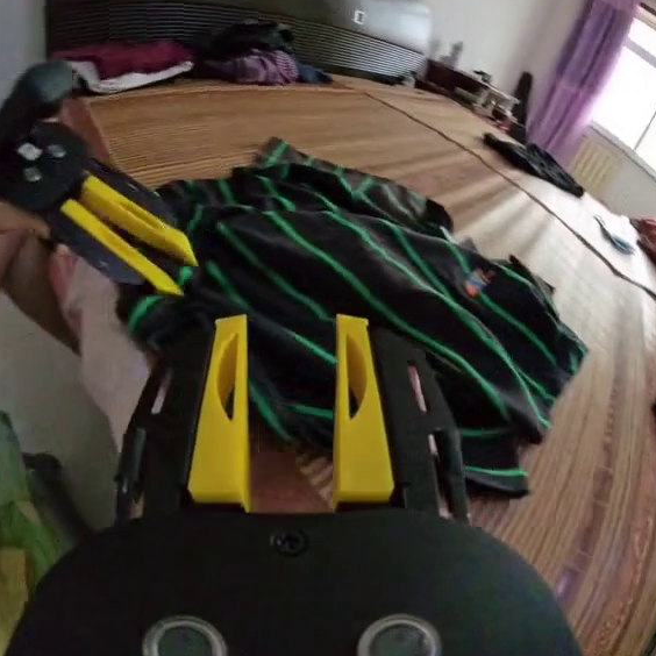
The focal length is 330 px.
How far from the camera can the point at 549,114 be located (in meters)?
3.052

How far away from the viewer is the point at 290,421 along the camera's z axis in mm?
270

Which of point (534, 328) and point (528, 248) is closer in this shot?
point (534, 328)

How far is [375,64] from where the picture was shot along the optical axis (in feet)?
5.214

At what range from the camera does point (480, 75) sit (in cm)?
212.5

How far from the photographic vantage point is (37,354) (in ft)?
2.468

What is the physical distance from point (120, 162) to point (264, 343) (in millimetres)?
426

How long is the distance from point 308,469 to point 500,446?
0.209m

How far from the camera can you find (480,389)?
0.321 meters

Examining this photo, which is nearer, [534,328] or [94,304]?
[94,304]

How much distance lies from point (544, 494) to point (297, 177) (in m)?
0.545

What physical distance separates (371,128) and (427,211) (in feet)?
1.441

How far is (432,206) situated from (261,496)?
1.768 feet

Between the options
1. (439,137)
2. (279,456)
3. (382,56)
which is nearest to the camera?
(279,456)

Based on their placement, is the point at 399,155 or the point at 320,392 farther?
the point at 399,155

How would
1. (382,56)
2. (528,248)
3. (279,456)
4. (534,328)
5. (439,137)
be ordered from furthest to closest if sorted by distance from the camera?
(382,56)
(439,137)
(528,248)
(534,328)
(279,456)

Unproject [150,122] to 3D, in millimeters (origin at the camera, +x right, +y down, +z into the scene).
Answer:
(-366, -421, 527)

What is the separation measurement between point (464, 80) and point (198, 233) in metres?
2.619

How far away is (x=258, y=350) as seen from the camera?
0.937 feet

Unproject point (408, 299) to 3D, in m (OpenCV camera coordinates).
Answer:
(0.087, -0.029, 0.349)

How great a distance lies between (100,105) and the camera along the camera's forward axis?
1.690 ft

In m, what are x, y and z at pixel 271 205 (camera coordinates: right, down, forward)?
(-0.072, -0.160, 0.405)

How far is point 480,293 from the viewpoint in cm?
44.6
